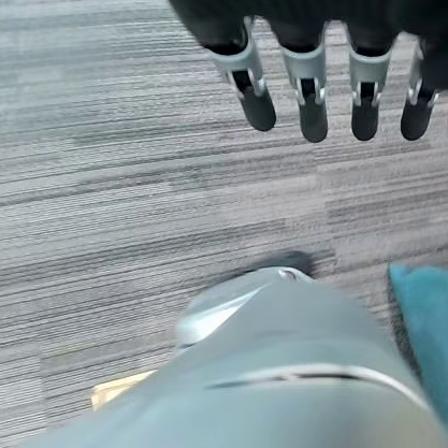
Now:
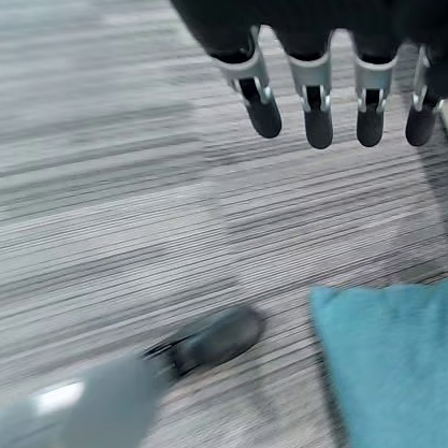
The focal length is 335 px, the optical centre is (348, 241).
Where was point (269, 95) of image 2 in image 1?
on the gripper
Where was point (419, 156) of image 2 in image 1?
out of view
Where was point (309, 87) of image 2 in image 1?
on the gripper
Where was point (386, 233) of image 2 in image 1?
out of view
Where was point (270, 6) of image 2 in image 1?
on the gripper
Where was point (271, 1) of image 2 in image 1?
on the gripper
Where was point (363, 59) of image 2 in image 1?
on the gripper
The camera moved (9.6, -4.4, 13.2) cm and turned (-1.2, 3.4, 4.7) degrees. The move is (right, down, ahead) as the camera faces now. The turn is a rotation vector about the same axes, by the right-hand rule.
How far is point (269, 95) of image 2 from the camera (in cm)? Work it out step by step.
Match in image 1: it moves with the camera, so can't triangulate
Estimated depth: about 14.3 cm
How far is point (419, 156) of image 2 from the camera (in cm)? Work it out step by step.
Match in image 1: out of view, so can't triangulate
Estimated depth: about 58.0 cm
